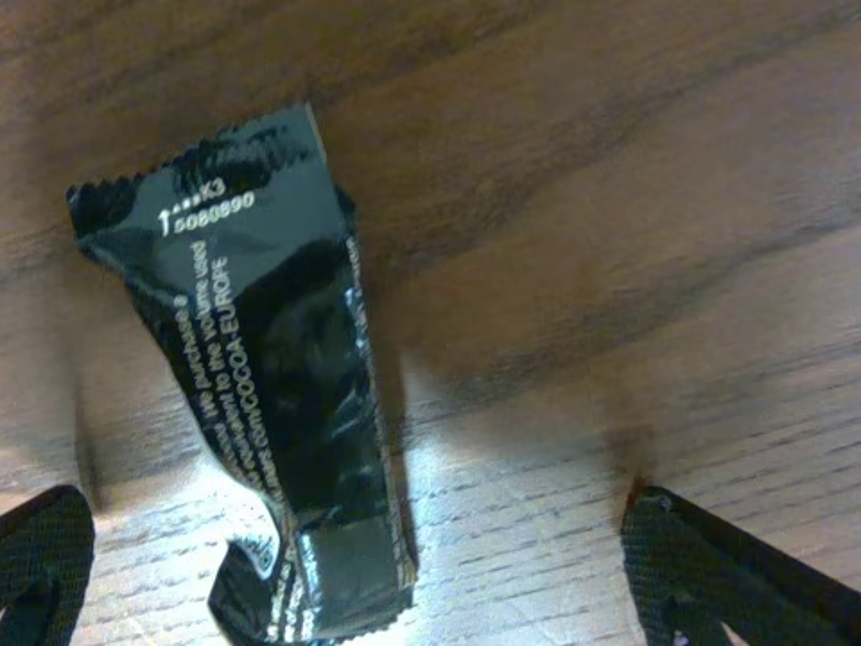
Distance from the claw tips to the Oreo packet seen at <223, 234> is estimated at 2.2 inches.
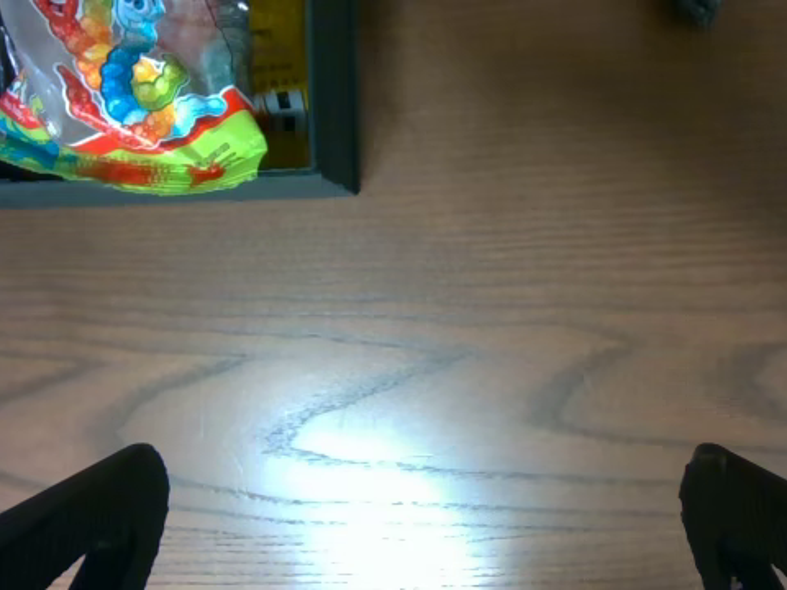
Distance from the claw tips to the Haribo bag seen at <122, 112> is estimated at 6.4 inches.
